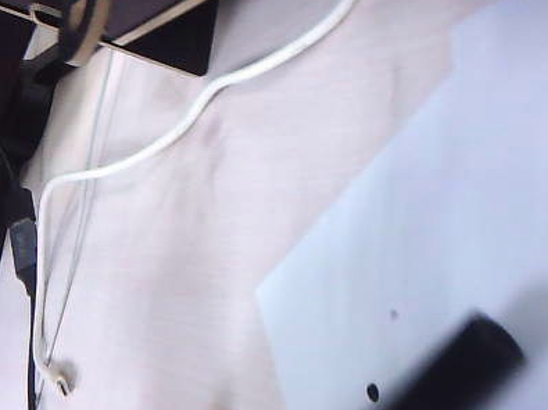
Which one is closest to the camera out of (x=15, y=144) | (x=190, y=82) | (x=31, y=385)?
(x=190, y=82)

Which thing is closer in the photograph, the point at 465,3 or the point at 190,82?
the point at 465,3

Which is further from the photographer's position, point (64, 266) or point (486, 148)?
point (64, 266)

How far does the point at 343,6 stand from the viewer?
0.714 feet

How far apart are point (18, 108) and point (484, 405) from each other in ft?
1.583

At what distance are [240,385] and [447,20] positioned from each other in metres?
0.144

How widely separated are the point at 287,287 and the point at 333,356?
0.114 feet

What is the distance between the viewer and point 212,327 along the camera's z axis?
0.256 meters

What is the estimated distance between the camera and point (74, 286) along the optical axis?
0.404 metres

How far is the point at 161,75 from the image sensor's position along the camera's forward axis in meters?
0.353

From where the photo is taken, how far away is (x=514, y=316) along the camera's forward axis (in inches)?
5.65

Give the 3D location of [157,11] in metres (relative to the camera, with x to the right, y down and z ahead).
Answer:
(-0.043, -0.073, 0.240)

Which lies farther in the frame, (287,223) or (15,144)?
(15,144)

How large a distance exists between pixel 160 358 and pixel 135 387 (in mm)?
28

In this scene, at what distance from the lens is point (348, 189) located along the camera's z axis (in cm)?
20.2

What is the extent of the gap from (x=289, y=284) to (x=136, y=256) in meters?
0.138

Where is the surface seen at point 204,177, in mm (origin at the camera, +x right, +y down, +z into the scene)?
(-31, -12, 287)

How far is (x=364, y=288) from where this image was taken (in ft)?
0.612

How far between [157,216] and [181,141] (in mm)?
40

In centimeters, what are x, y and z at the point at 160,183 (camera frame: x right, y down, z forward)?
(-5.8, -1.1, 32.6)

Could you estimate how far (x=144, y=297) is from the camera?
0.315 metres

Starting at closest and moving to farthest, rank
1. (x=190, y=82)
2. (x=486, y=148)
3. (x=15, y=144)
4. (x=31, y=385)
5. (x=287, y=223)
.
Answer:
1. (x=486, y=148)
2. (x=287, y=223)
3. (x=190, y=82)
4. (x=31, y=385)
5. (x=15, y=144)

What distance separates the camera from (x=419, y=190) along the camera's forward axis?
0.577ft
